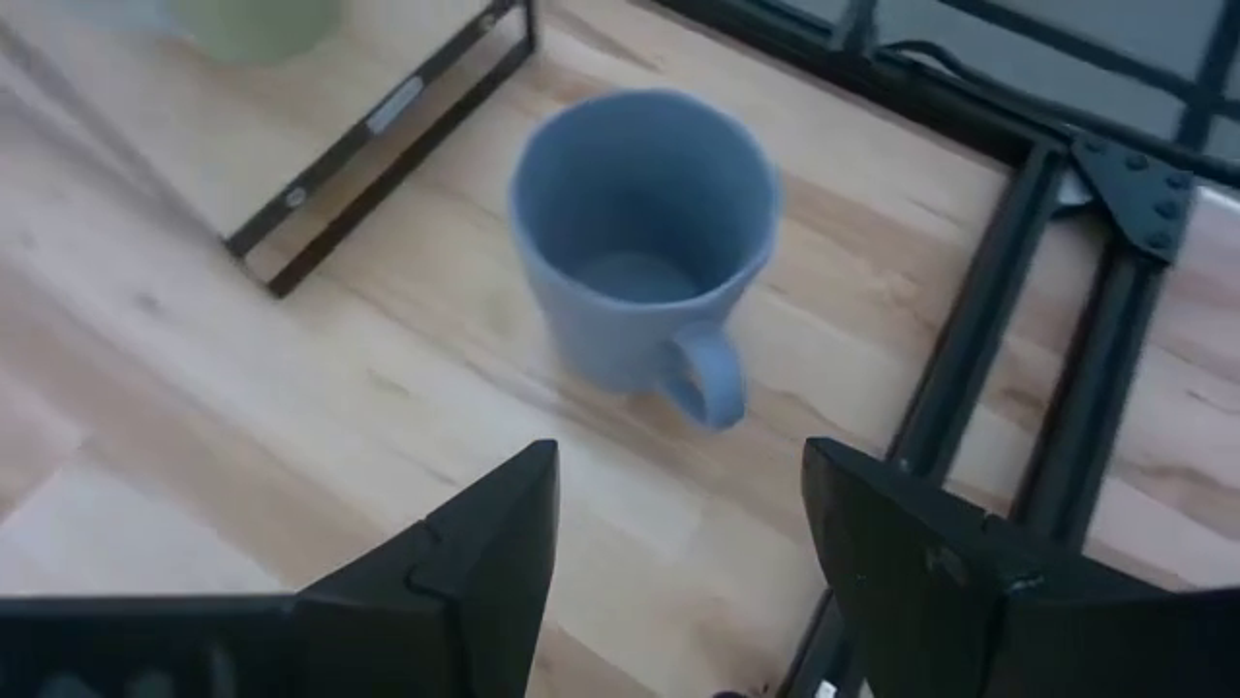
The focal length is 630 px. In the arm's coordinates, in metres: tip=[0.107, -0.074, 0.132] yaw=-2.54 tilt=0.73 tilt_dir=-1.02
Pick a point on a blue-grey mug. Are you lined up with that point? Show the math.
Blue-grey mug: at (644, 194)
Where the gripper would land, going straight down: (628, 535)
Gap right in the picture ≈ 0.004 m
Gap up in the picture ≈ 0.133 m
Picture right, in the arm's axes = (cos(yaw), sin(yaw)) = (cos(-2.54), sin(-2.54)) = (-0.824, -0.566)
Picture up, in the arm's axes = (-sin(yaw), cos(yaw)) = (0.566, -0.824)
Move = gap right × picture right + gap up × picture up = 0.004 × (-0.824, -0.566) + 0.133 × (0.566, -0.824) = (0.072, -0.112) m
Target = tip + move = (0.107, -0.074) + (0.072, -0.112) = (0.179, -0.186) m
Length of the move = √(0.072² + (-0.112)²) = 0.133 m
Lined up (within 0.02 m)? 0.133 ≥ 0.02, so no
